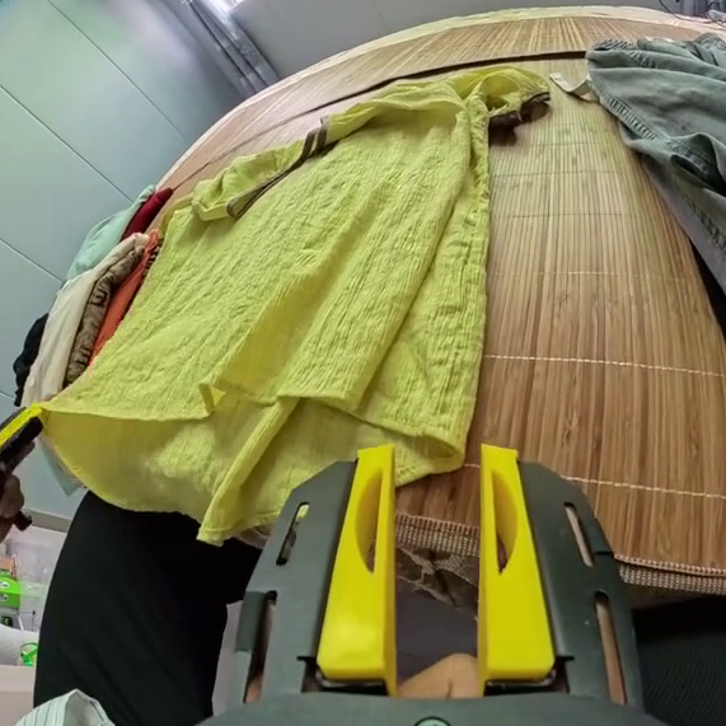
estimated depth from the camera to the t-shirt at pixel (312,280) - 29.4 centimetres
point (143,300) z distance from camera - 57.4 centimetres
